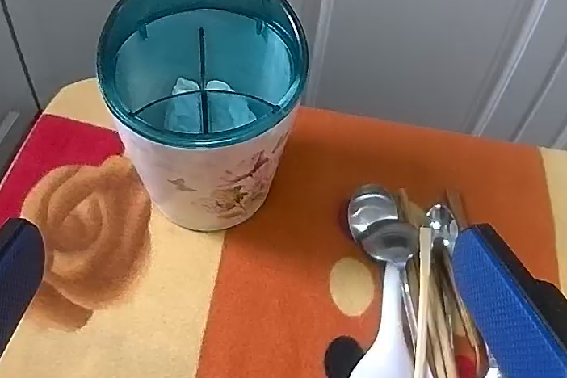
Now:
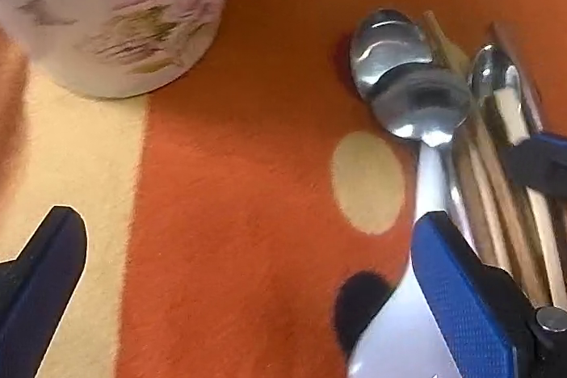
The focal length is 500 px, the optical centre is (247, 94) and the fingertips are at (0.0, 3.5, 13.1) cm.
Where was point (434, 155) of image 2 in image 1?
[395, 272]
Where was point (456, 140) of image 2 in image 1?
[409, 265]
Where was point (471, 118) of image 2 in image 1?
[419, 252]
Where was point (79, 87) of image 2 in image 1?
[185, 223]
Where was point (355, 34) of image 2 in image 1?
[352, 200]
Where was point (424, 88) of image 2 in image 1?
[391, 235]
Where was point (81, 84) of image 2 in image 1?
[187, 222]
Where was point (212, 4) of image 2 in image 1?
[266, 183]
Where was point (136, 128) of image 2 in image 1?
[217, 249]
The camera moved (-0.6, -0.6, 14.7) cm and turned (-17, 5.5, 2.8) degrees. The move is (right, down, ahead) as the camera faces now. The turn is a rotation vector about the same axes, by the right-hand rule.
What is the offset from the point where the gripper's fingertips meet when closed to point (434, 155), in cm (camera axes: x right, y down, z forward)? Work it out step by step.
Match in image 1: (395, 272)
Lens distortion: too large to triangulate
Depth by eye ≈ 19.2 cm
Right of the camera ≈ 7.6 cm
Down from the camera ≈ 2.5 cm
From the fingertips = (right, down, depth) - fingertips = (7.6, 2.5, 19.2) - (0.0, 3.5, 13.1) = (7.6, -1.0, 6.1) cm
Would the fingertips close on that exact spot? no
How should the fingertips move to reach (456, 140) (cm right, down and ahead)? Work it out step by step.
Match in image 1: (409, 265)
Lens distortion: large, but it mostly cancels out here
With the camera's turn undone = (409, 265) rotated by (17, -5.5, -2.8) degrees = (354, 102)
Shift in x = 354 - 456 = -102 px
Pixels from centre = 354 - 247 = 107 px
Depth = (focal length × move right - pixels from centre × move ahead) / shift = (500 × (-0.6) - 107 × 14.7) / (-102) = (-300 - 1572.9) / (-102) = -1872.9 / (-102) = 18.4 cm
Right of the camera ≈ 8.2 cm
Down from the camera ≈ 1.8 cm
From the fingertips = (right, down, depth) - fingertips = (8.2, 1.8, 18.4) - (0.0, 3.5, 13.1) = (8.2, -1.7, 5.3) cm
Would the fingertips close on that exact spot? no
